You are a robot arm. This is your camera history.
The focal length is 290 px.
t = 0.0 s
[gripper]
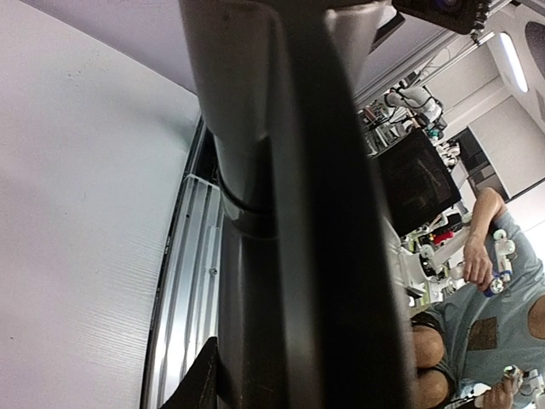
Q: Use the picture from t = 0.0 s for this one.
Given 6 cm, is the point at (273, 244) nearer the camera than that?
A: no
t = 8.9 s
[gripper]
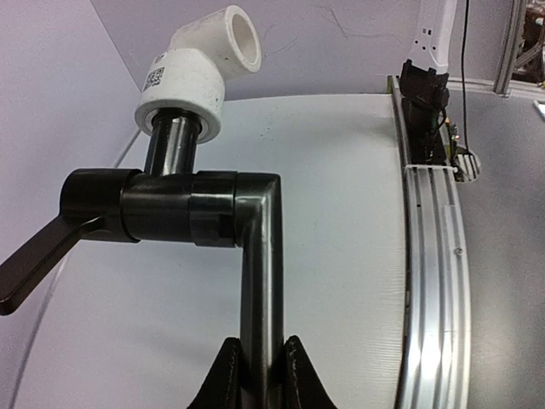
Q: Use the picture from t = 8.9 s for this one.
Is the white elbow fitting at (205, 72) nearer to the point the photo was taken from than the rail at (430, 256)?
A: yes
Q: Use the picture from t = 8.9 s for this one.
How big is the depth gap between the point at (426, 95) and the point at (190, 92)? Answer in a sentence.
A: It's 31.6 cm deeper.
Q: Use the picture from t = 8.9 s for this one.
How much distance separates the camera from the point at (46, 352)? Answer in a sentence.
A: I'd estimate 43.4 cm.
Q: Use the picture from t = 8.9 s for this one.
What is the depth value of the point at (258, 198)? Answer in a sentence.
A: The depth is 9.3 cm.
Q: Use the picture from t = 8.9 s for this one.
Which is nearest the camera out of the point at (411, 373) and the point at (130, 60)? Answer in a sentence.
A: The point at (411, 373) is the nearer one.
